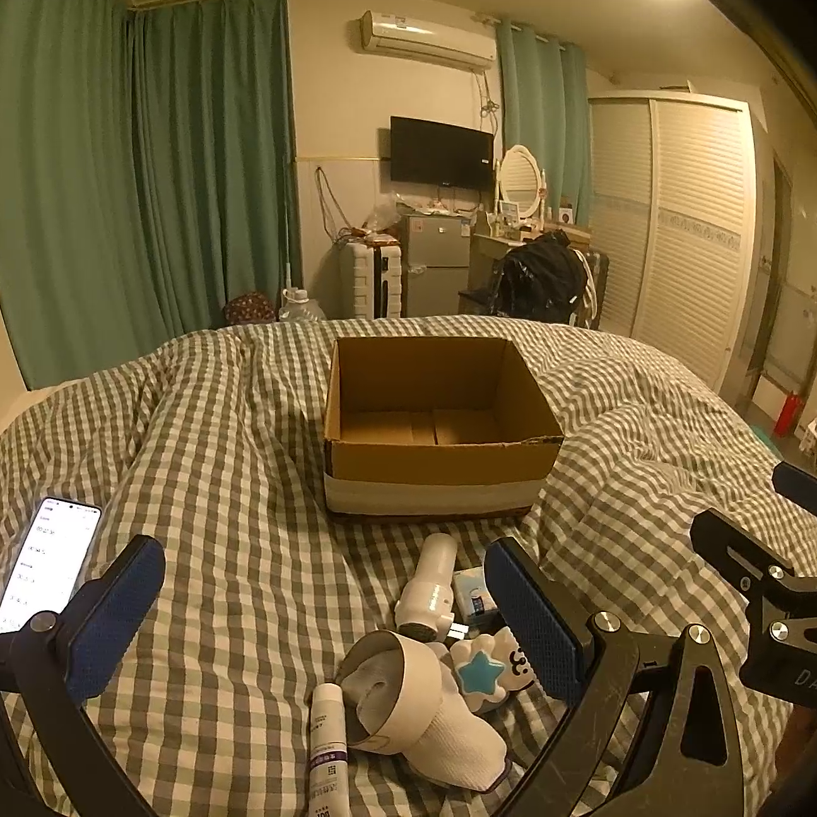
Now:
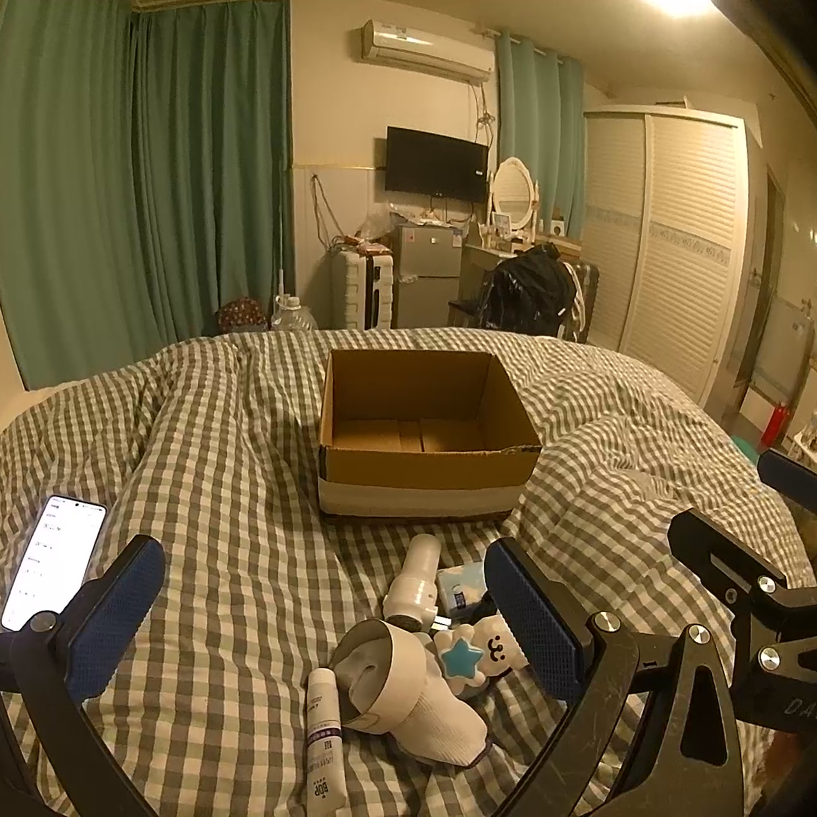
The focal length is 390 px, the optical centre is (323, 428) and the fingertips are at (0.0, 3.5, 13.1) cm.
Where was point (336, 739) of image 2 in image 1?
[341, 763]
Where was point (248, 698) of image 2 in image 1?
[245, 719]
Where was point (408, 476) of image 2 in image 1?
[421, 471]
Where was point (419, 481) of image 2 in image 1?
[432, 476]
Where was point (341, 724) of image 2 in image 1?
[347, 746]
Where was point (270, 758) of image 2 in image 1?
[268, 784]
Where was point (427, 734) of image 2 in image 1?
[442, 756]
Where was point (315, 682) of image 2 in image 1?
[319, 699]
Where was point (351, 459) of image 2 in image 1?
[359, 454]
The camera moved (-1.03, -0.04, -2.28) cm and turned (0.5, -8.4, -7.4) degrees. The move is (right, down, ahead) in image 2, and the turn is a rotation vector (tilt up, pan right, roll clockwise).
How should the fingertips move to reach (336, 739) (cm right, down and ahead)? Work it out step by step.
Same point in image 1: (341, 763)
Lens distortion: too large to triangulate
Depth by eye ~ 17.4 cm
Right of the camera ~ 0.7 cm
Down from the camera ~ 18.2 cm
Offset = (right, down, depth) - fingertips = (0.7, 18.2, 17.4) - (0.0, 3.5, 13.1) = (0.7, 14.7, 4.3) cm
Between the fingers? no
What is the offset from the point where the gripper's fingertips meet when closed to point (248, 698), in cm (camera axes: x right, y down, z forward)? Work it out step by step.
Same point in image 1: (245, 719)
Lens distortion: too large to triangulate
Depth by eye ~ 18.8 cm
Right of the camera ~ -4.5 cm
Down from the camera ~ 16.1 cm
Offset = (right, down, depth) - fingertips = (-4.5, 16.1, 18.8) - (0.0, 3.5, 13.1) = (-4.5, 12.6, 5.7) cm
Between the fingers? no
